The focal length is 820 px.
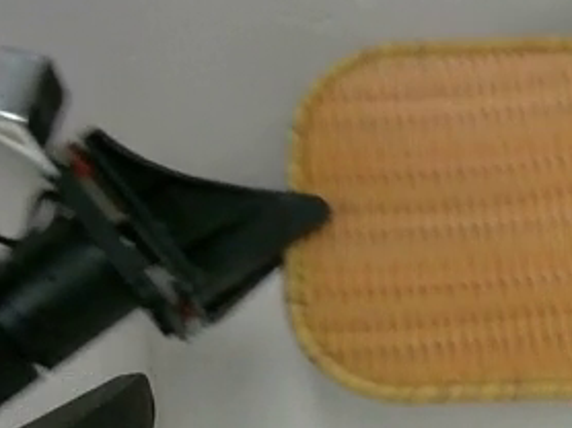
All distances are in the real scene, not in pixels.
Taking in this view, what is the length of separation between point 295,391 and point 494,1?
32.8 cm

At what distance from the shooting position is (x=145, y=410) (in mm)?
148

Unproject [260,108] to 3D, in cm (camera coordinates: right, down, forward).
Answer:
(-1.8, -8.1, 65.1)

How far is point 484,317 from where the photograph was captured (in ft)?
1.266

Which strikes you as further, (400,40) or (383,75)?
(400,40)

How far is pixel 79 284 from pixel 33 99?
3.62 inches

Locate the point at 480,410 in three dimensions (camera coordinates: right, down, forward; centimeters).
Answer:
(11.6, 11.7, 46.9)

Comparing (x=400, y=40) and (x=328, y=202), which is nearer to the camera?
(x=328, y=202)

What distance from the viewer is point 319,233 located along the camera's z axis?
0.405 metres

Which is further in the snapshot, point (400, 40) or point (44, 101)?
point (400, 40)

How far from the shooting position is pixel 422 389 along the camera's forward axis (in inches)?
14.62

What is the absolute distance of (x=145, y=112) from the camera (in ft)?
2.096

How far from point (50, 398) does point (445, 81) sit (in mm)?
429

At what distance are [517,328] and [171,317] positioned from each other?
165mm

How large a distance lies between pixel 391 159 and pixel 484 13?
26.6cm

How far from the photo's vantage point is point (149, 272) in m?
0.368

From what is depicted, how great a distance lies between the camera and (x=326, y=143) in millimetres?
419

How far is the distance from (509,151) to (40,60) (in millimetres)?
234

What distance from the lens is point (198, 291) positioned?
14.94 inches

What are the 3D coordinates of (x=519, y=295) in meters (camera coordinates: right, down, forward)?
(0.115, 0.040, 0.389)

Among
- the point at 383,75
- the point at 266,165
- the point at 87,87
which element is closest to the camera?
the point at 383,75

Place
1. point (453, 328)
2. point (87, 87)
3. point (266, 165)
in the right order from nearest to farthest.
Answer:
point (453, 328) < point (87, 87) < point (266, 165)

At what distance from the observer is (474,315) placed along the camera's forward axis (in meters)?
0.386
